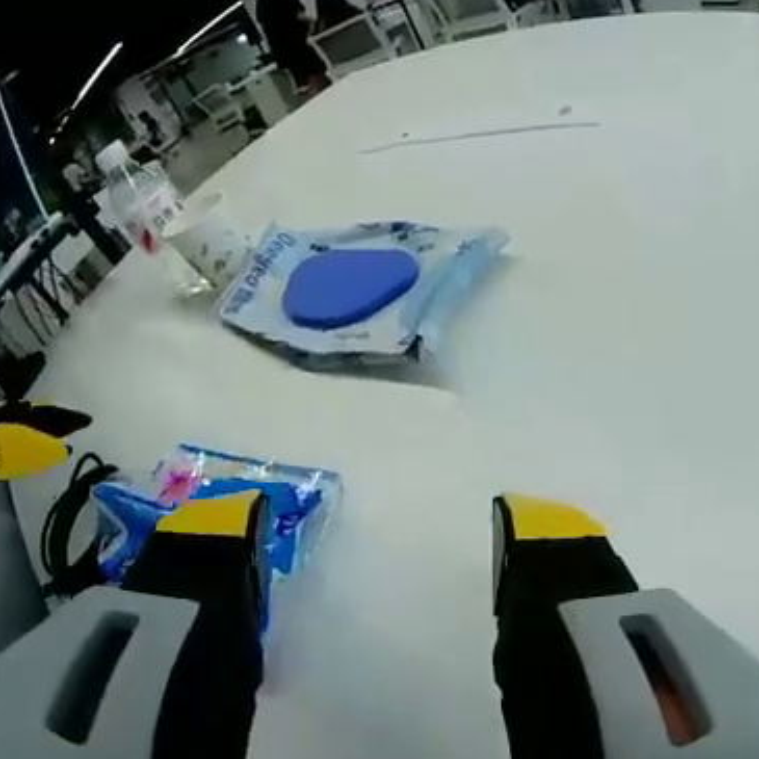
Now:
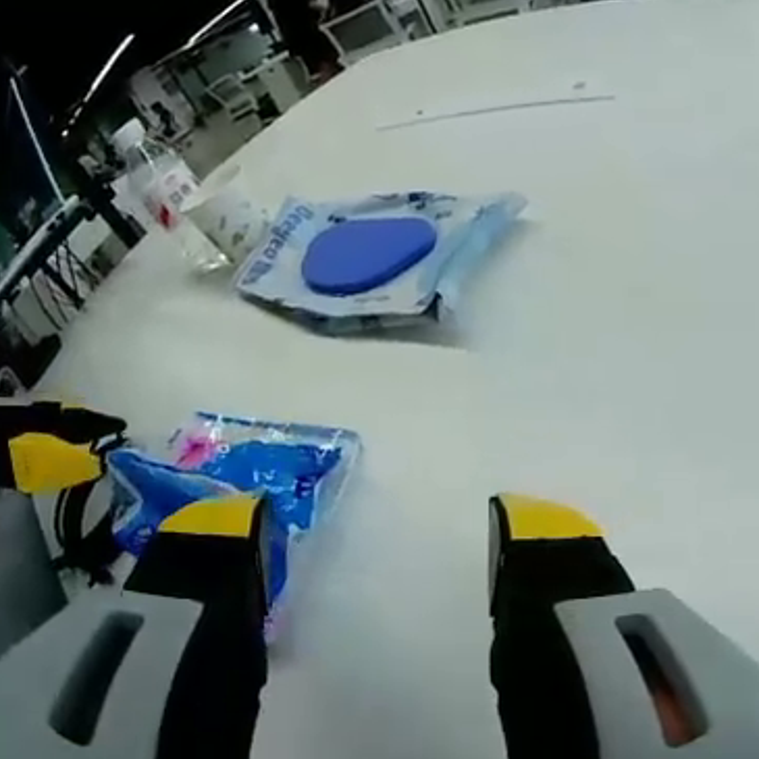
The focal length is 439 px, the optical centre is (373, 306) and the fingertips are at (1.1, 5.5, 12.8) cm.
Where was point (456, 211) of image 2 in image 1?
[438, 243]
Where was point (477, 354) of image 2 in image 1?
[458, 392]
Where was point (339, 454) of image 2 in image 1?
[320, 496]
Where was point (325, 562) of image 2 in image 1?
[308, 601]
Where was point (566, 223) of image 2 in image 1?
[550, 258]
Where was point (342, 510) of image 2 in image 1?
[323, 552]
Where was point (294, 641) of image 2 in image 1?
[280, 672]
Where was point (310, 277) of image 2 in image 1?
[292, 309]
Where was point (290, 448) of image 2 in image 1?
[271, 485]
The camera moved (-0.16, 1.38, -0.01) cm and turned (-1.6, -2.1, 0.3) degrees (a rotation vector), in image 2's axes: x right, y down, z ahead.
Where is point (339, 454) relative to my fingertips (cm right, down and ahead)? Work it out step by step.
Same point in image 1: (320, 496)
Lens distortion: too large to triangulate
Depth: about 18.3 cm
Right of the camera: about -1.5 cm
Down from the camera: about 6.4 cm
Offset = (right, down, depth) - fingertips = (-1.5, 6.4, 18.3) - (1.1, 5.5, 12.8) = (-2.6, 0.9, 5.5) cm
Between the fingers? no
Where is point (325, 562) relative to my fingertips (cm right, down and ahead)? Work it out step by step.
Same point in image 1: (308, 601)
Lens distortion: too large to triangulate
Depth: about 16.0 cm
Right of the camera: about -2.0 cm
Down from the camera: about 10.7 cm
Offset = (right, down, depth) - fingertips = (-2.0, 10.7, 16.0) - (1.1, 5.5, 12.8) = (-3.1, 5.2, 3.2) cm
Between the fingers? no
